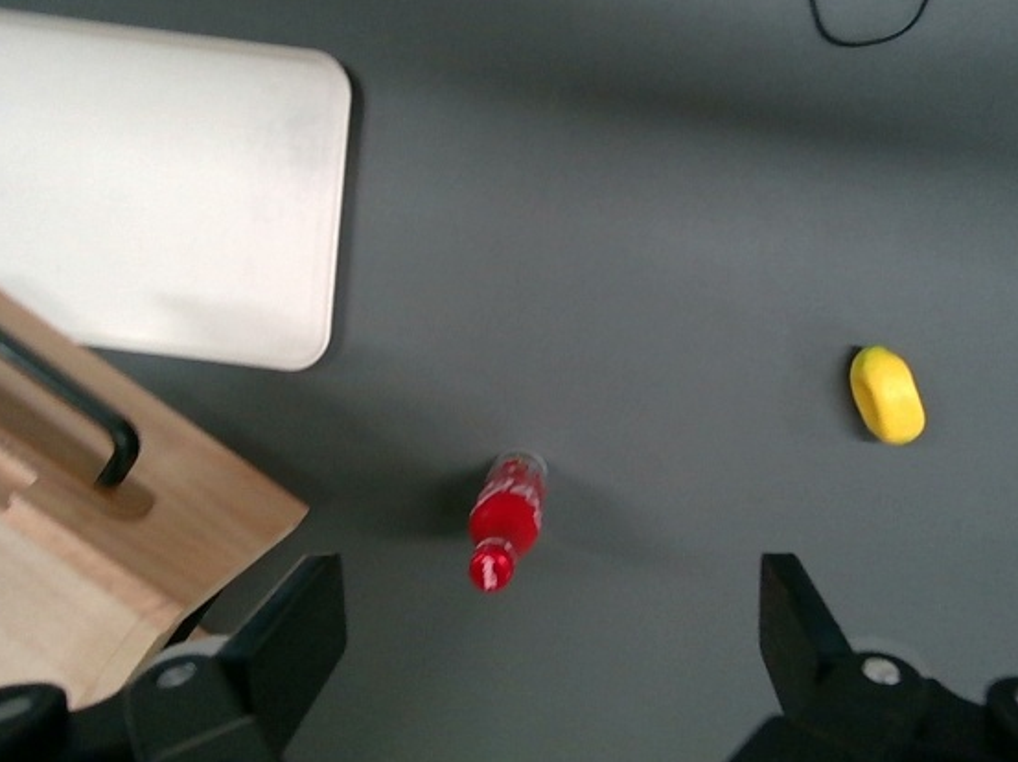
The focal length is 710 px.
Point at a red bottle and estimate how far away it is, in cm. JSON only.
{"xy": [509, 512], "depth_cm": 51.3}
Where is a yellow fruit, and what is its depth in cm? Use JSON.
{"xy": [884, 389], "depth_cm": 58.4}
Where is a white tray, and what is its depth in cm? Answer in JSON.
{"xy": [168, 166], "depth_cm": 60.6}
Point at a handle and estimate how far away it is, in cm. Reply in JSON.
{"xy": [124, 438], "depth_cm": 35.6}
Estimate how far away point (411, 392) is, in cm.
63.1
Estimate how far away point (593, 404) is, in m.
0.633
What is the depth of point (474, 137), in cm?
60.8
